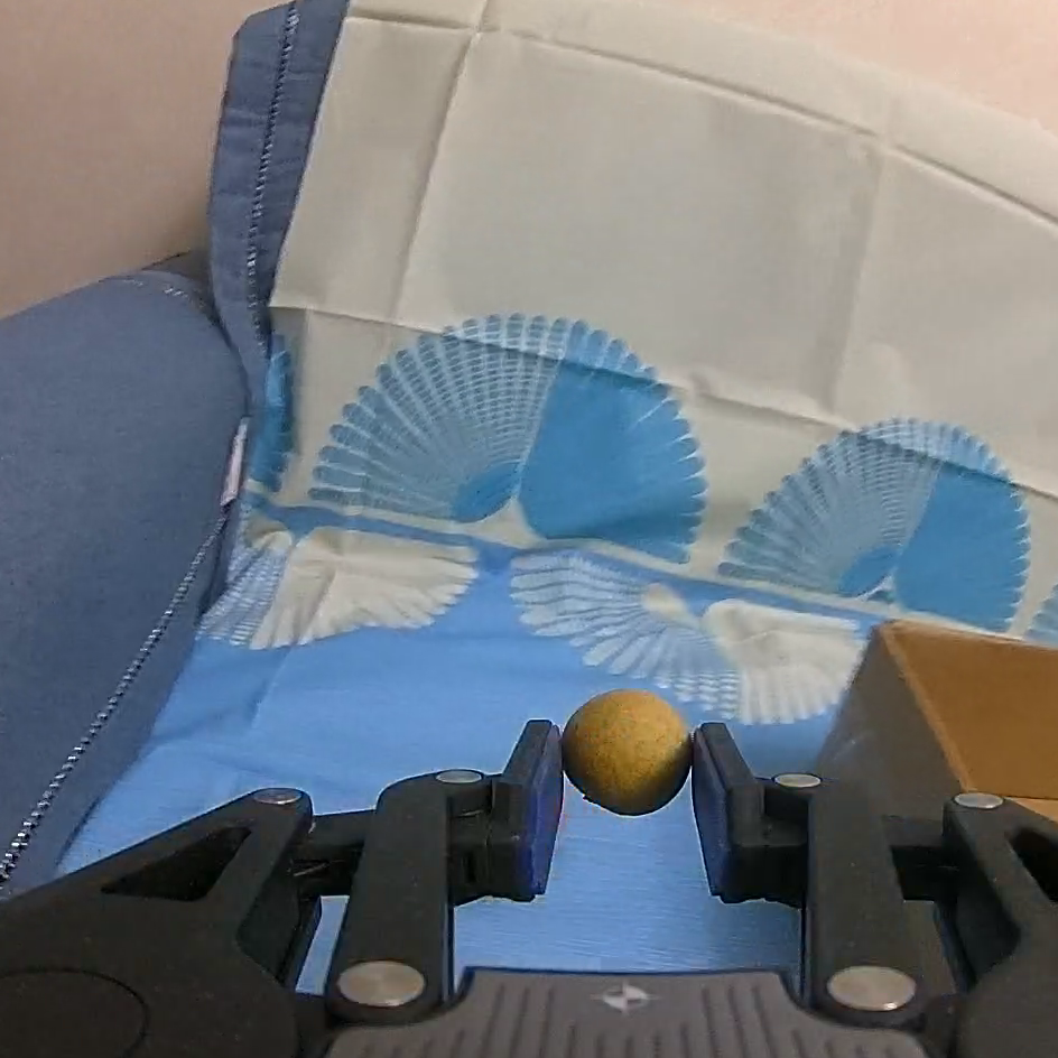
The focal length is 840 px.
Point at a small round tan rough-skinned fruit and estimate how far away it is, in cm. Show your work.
Location: (627, 752)
Edges: (627, 689), (627, 816)
Size in the image = 816 - 689 = 127 px
Physical size ≈ 2.3 cm
Distance from the camera = focal length * physical size / size in the image = 840 * 2.3 / 127 = 15.2 cm
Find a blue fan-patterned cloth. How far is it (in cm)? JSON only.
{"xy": [387, 722], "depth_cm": 42.9}
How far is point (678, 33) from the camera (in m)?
0.524
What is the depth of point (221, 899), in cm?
6.8
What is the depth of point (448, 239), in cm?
53.0
